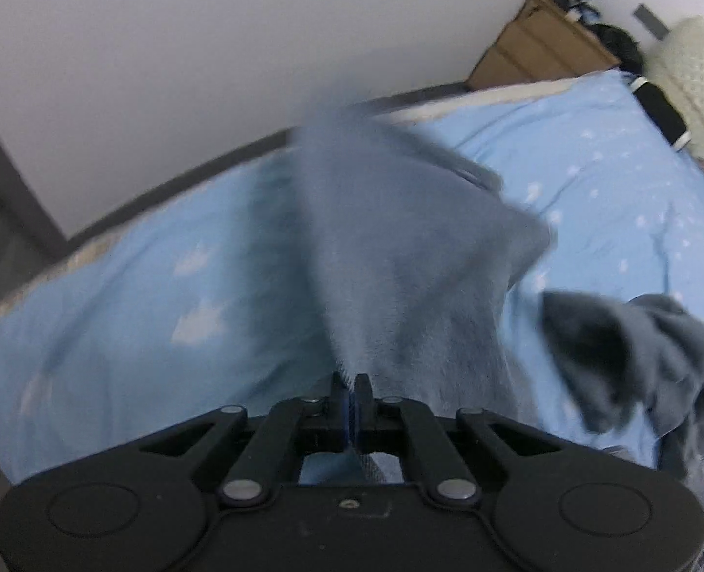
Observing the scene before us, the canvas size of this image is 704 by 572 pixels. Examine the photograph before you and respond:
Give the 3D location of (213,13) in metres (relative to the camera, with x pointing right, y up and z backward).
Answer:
(-0.247, 0.490, -0.472)

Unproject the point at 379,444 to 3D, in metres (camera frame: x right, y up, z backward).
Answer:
(0.008, -0.043, -0.091)

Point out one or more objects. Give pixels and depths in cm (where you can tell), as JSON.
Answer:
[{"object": "grey-blue garment", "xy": [414, 265]}, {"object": "brown box", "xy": [535, 44], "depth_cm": 98.5}]

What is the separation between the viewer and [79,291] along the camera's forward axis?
21.0 cm

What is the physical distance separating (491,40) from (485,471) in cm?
149.0

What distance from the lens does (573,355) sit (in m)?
0.299

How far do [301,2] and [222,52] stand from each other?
19.3 centimetres

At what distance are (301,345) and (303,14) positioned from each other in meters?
0.716

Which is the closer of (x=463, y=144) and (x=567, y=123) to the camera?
(x=463, y=144)

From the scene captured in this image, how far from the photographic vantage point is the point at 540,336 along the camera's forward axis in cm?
31.3

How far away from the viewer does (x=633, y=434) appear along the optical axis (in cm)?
30.1

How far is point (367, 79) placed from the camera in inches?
37.77

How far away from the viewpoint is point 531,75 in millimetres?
1078

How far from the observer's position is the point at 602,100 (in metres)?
0.634

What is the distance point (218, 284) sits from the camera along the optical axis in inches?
9.71

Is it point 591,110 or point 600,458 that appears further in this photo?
point 591,110

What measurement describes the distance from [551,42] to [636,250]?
100.8 cm

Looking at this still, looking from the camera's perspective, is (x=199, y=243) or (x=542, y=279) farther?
(x=542, y=279)
